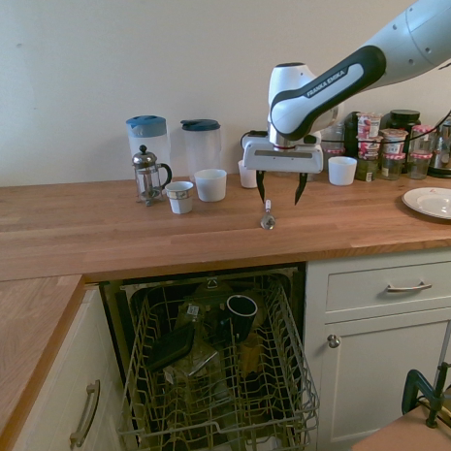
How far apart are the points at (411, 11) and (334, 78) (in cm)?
15.4
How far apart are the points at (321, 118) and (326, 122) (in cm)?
2.8
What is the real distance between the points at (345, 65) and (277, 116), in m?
0.16
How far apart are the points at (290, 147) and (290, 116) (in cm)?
18.5
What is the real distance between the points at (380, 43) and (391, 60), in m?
0.03
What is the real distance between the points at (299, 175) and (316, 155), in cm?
7.1
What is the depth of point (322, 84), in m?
0.70
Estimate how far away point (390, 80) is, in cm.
67.3
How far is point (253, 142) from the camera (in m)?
0.94
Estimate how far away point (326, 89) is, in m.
0.70
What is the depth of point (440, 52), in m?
0.62
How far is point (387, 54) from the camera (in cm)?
64.4
